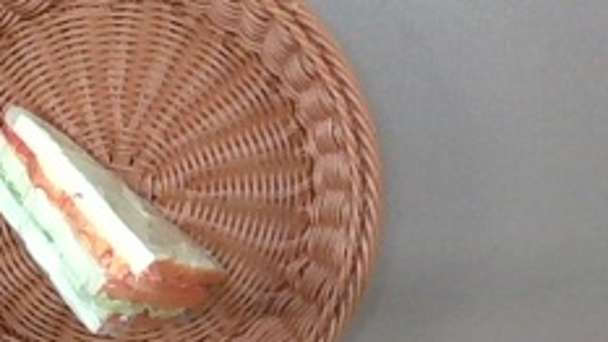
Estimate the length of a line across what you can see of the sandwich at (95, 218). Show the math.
True span ≈ 6.5 cm
Edges: (46, 276), (124, 184)
Apparent span = √((124 − 46)² + (276 − 184)²) = 121 px
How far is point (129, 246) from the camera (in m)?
0.491
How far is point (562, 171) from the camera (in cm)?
59.2
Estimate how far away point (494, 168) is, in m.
0.592
